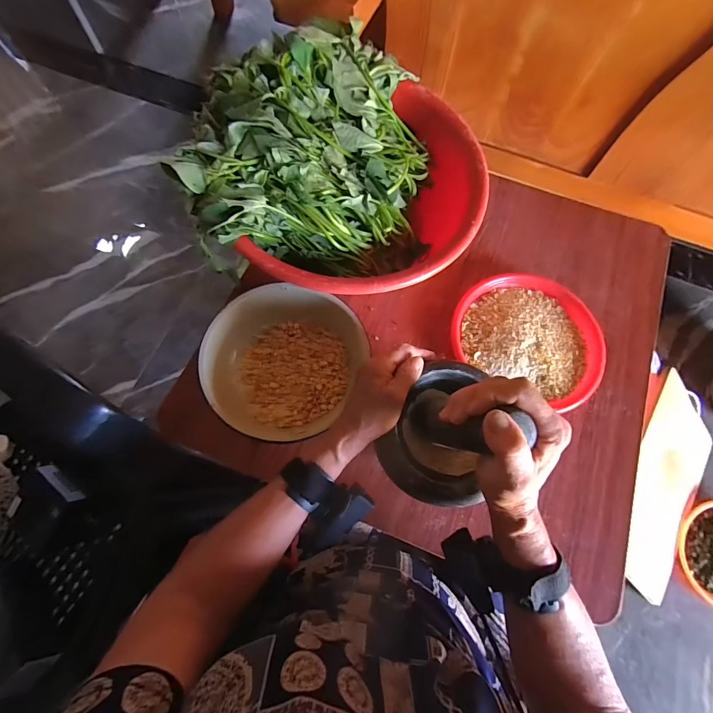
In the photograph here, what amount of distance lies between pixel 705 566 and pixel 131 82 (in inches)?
87.39

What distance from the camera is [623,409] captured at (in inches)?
18.97

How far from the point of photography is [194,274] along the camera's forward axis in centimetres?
99.3

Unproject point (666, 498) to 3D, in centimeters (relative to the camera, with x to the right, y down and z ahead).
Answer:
(75.7, 34.7, 88.3)

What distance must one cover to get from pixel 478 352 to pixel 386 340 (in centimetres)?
12.3

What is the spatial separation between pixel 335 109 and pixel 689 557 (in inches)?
48.60

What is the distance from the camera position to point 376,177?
437mm

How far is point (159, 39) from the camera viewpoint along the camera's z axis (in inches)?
50.15

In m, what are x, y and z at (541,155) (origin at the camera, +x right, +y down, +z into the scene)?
(0.394, -0.426, 0.771)

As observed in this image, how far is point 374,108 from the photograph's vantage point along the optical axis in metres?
0.472

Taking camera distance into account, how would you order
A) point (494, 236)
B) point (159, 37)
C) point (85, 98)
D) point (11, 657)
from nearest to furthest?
point (11, 657) < point (494, 236) < point (85, 98) < point (159, 37)

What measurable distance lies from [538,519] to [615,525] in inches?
9.34

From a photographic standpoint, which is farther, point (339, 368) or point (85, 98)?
point (85, 98)

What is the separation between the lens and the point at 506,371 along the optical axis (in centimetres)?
47.6

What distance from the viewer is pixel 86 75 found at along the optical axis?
3.998 feet

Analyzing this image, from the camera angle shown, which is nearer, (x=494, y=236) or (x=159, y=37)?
(x=494, y=236)

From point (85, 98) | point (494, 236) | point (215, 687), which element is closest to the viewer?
point (215, 687)

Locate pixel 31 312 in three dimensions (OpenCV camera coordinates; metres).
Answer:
(-0.736, -0.100, 0.837)

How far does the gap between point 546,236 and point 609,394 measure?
10.19 inches

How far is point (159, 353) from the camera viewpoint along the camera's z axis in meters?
0.936

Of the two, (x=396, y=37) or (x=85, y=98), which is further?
(x=85, y=98)

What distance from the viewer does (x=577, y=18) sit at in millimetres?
524

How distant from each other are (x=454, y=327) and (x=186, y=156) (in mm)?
376
